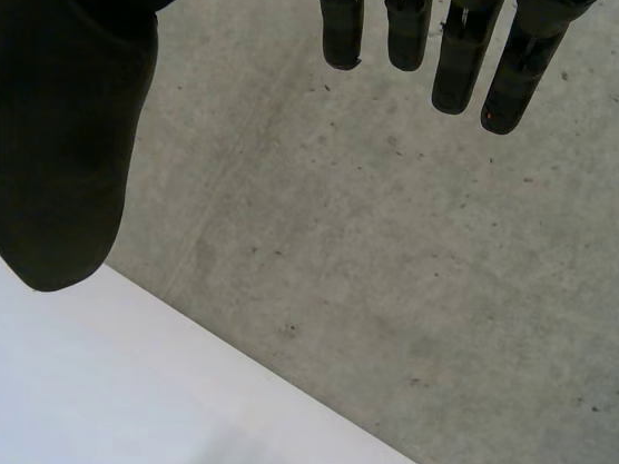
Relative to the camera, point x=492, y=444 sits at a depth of 64.2cm.
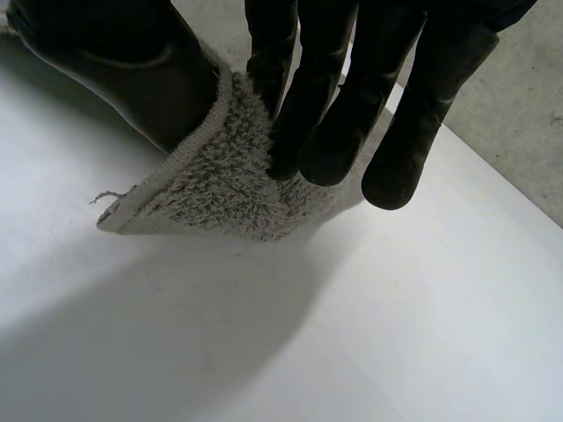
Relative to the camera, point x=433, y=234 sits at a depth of 28.7cm.
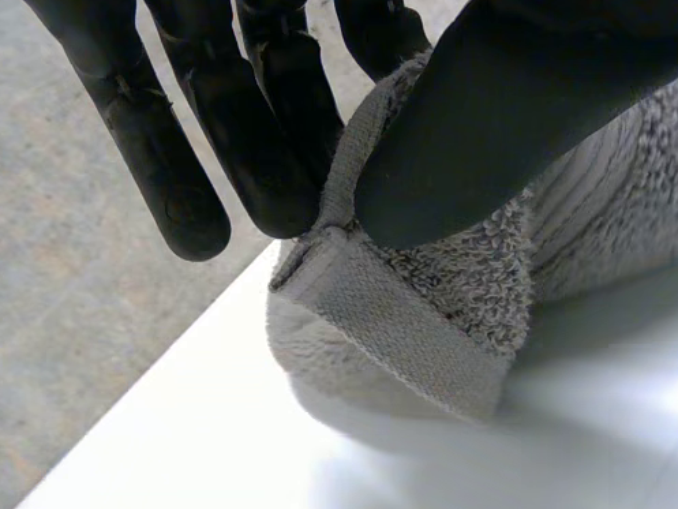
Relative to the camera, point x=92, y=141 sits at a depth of 57.2cm.
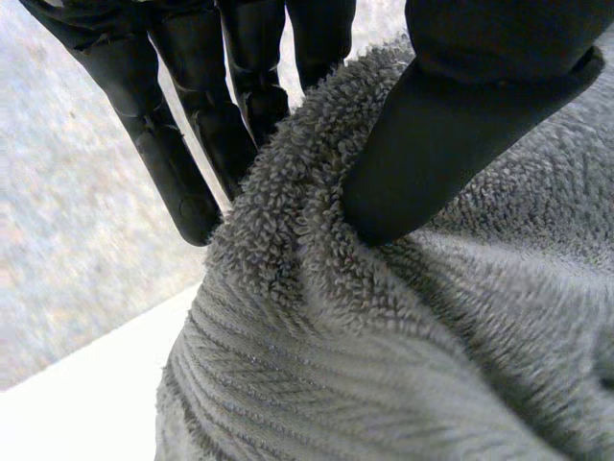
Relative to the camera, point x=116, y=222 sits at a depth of 58.0cm.
